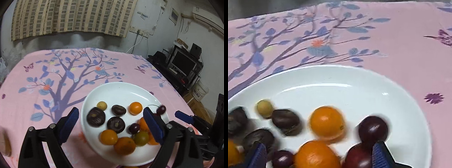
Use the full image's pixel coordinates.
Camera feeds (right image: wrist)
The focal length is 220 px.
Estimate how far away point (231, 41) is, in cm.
54.1
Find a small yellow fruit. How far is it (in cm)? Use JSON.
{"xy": [264, 107], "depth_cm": 27.6}
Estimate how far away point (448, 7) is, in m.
0.50
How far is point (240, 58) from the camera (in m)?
0.46
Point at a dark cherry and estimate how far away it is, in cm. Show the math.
Location: (373, 127)
Opposite edges: (359, 138), (386, 122)
Apparent size = √((386 - 359)² + (138 - 122)²) = 31 px
Physical size ≈ 2.5 cm
Depth = focal length · physical size / apparent size = 220 · 2.5 / 31 = 17.7 cm
